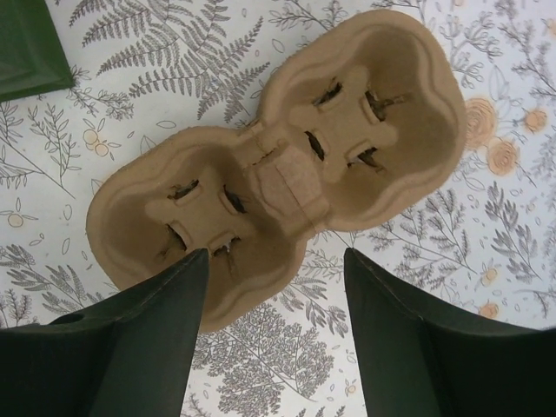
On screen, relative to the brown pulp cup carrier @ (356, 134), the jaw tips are lower.
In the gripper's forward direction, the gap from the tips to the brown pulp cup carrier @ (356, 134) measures 4.0 inches.
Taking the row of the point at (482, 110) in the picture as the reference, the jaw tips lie below it.
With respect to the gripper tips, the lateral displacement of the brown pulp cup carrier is 2.1 inches to the right.
